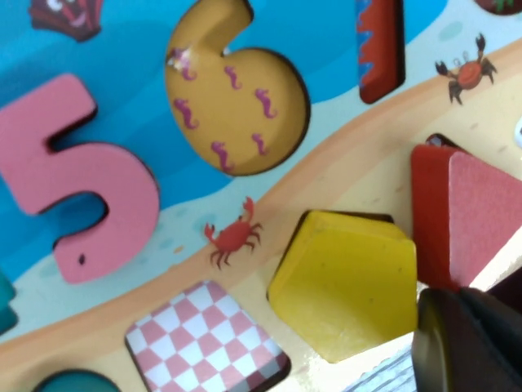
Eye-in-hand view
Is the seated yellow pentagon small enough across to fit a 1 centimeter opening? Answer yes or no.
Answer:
No.
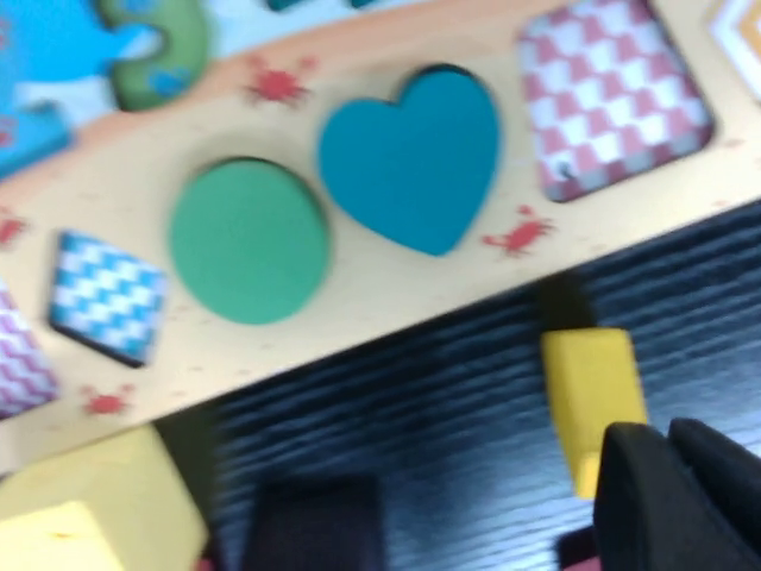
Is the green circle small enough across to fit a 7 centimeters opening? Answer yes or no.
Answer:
Yes.
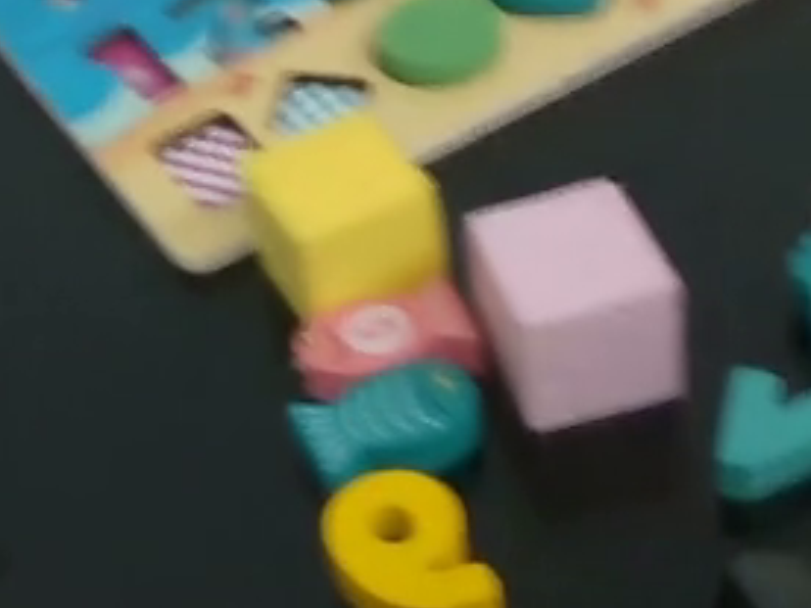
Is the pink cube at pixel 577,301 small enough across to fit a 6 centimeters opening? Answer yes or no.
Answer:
Yes.
